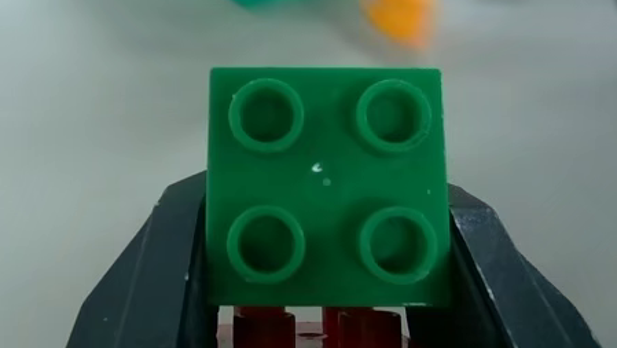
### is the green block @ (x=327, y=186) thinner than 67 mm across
yes

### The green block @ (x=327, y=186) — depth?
That's 73 mm.

